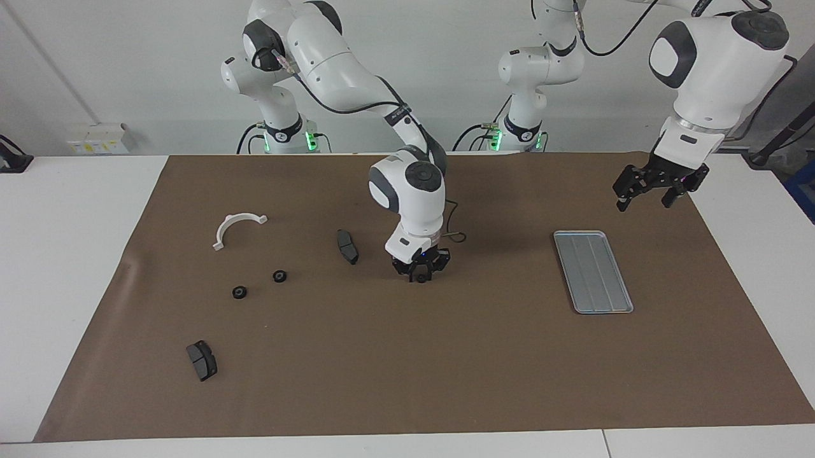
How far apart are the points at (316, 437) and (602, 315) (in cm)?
69.9
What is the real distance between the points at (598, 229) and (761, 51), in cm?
64.0
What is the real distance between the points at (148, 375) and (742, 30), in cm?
117.7
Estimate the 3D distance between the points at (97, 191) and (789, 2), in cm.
255.5
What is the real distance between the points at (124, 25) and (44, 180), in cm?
72.3
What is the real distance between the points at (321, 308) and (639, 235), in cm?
87.5
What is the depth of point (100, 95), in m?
1.726
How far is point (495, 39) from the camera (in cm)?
160.5
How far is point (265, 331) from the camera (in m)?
0.898
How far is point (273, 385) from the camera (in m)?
0.825
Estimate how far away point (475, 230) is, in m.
1.076
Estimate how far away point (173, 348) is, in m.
0.868
